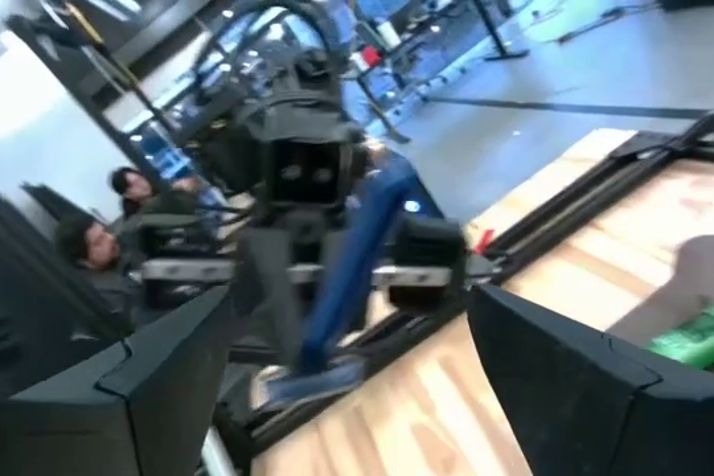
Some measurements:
(1) How much left-right adjustment before the fingers are lined up with the bright green small bottle at column 708, row 339?
Solution: 304 mm to the right, approximately.
(2) How far to go forward till I'm level with the bright green small bottle at column 708, row 339?
Solution: 201 mm.
